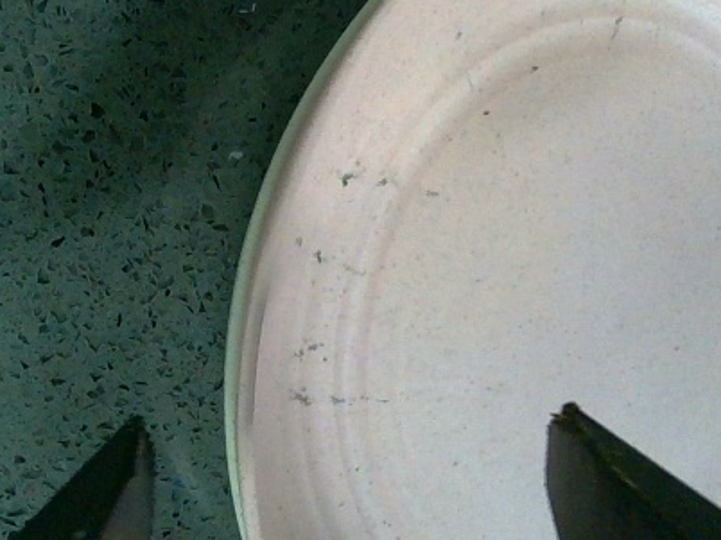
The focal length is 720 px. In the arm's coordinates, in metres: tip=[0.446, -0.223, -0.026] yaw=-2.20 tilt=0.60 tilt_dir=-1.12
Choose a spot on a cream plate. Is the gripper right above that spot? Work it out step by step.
Cream plate: pixel (558, 183)
Spot straight below the gripper: (259, 395)
Error right in the image ~ 0.080 m
Error up in the image ~ 0.047 m
Image right, in the arm's axes = (cos(yaw), sin(yaw)) = (cos(-2.20), sin(-2.20)) = (-0.589, -0.808)
Image up, in the arm's axes = (-sin(yaw), cos(yaw)) = (0.808, -0.589)
Move = error right * image right + error up * image up = 0.080 * (-0.589, -0.808) + 0.047 * (0.808, -0.589) = (-0.009, -0.092) m
New position = tip + move = (0.446, -0.223) + (-0.009, -0.092) = (0.437, -0.315) m
Distance to move = sqrt((-0.009)**2 + (-0.092)**2) = 0.092 m
Lined up (within 0.02 m)? 0.092 >= 0.02, so no
